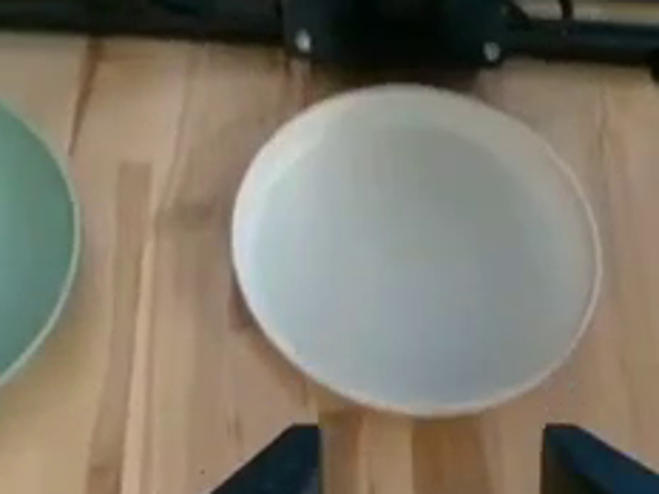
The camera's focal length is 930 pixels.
**Question:** To pick up the white plate located at x=413, y=220, how wide is it across? Report lengths in centimeters.
**Answer:** 18.8

